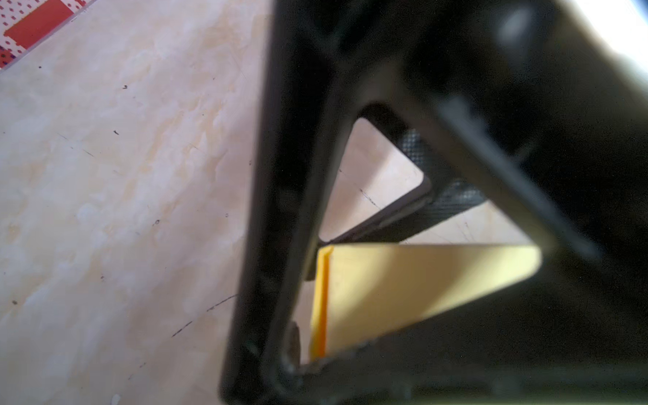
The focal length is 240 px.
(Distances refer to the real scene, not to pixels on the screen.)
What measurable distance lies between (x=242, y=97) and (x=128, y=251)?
13.9 centimetres

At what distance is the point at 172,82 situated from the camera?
0.23m

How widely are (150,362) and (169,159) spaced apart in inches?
5.20

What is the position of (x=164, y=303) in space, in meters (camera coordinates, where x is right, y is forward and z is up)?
(-0.102, 0.167, -0.060)

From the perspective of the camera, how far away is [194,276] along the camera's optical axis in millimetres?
170

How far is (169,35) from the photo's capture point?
0.835 ft

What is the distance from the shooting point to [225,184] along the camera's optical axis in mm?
189

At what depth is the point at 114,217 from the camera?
0.631 ft

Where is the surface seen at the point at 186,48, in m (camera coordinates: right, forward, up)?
(-0.134, 0.245, 0.141)

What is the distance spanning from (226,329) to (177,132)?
0.15 meters

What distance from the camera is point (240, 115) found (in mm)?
209

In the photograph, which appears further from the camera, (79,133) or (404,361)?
(79,133)

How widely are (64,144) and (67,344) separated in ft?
0.50

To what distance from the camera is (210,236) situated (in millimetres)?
177

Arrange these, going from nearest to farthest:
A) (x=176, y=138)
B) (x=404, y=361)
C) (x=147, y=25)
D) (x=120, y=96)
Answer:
(x=404, y=361), (x=176, y=138), (x=120, y=96), (x=147, y=25)

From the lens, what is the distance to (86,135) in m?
0.22

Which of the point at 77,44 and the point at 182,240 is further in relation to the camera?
the point at 77,44

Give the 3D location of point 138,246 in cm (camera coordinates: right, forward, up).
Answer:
(-13.0, 18.2, -2.8)

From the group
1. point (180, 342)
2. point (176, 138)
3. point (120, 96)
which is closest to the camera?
point (180, 342)

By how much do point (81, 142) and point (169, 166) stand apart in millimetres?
88

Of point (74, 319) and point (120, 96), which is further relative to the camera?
point (120, 96)

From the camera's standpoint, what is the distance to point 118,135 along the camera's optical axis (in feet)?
0.72

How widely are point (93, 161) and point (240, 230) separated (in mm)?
145
